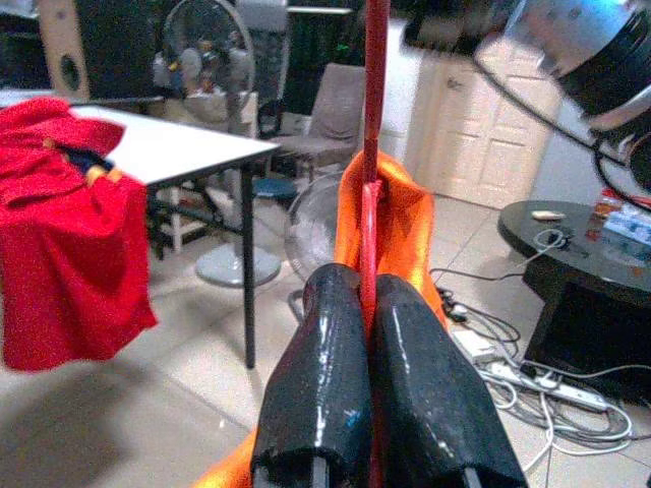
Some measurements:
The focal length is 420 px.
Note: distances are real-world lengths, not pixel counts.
Operator: how far point <578, 35> from point <398, 175>
Robot: The distance is about 20.5 cm.
Operator: Nearer to camera: point <448, 40>, or point <87, 299>?
Robot: Closer: point <448, 40>
Operator: If you stretched a string from point <448, 40> straight to point <373, 317>, how long would it be?
Robot: I'd say 21.8 cm.
Operator: distance from camera to point <398, 175>?
Robot: About 13.1 cm.
Operator: How far away does point <365, 314> sit from the point where this was shot?
Robot: That's 8.0 cm.
Operator: I want to know how far point <578, 35> is from the camera.
Robot: 24.9 cm, roughly.
Operator: Tell me how far into the scene point <136, 288> sits, measured from the camera.
Robot: About 69.3 cm.
